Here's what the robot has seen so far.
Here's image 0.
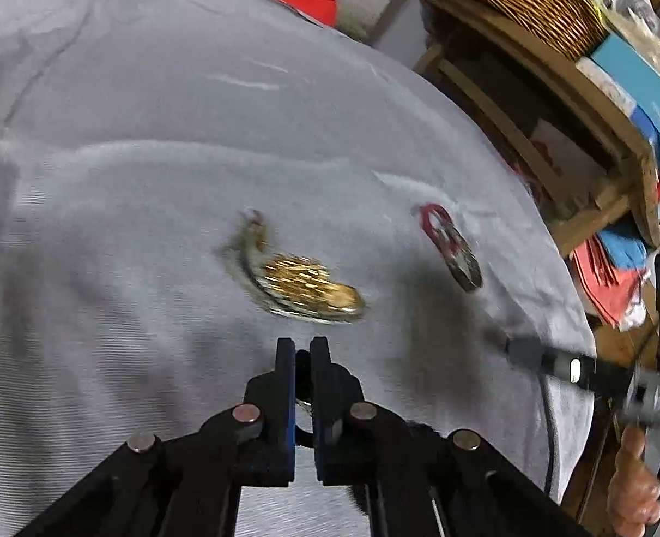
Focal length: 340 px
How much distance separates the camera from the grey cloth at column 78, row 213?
approx. 14.7 cm
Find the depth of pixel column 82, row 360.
approx. 11.2 cm
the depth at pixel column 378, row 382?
approx. 17.4 cm
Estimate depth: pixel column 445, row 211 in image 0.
approx. 29.3 cm
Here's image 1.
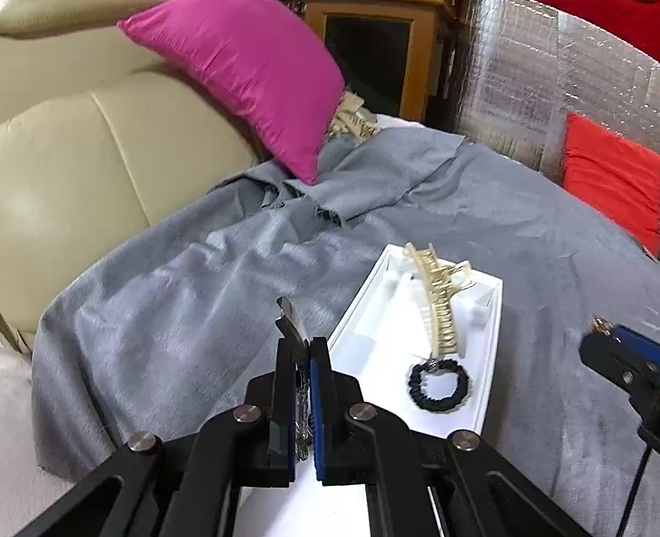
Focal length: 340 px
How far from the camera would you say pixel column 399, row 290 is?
approx. 35.8 cm
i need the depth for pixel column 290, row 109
approx. 46.6 cm
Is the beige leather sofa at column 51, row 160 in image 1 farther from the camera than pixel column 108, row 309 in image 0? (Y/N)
Y
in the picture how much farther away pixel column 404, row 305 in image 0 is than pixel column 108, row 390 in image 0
approx. 10.0 cm
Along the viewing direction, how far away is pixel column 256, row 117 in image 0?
approx. 25.3 cm
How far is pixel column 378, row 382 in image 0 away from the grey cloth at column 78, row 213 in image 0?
approx. 19.2 cm
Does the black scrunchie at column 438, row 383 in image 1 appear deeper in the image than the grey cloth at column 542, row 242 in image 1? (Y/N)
N
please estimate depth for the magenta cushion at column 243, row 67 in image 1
approx. 40.0 cm
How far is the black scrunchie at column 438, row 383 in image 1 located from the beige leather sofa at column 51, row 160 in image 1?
approx. 49.4 cm
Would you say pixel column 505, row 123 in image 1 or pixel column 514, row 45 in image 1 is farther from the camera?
pixel column 505, row 123 in image 1
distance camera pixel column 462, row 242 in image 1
approx. 46.8 cm
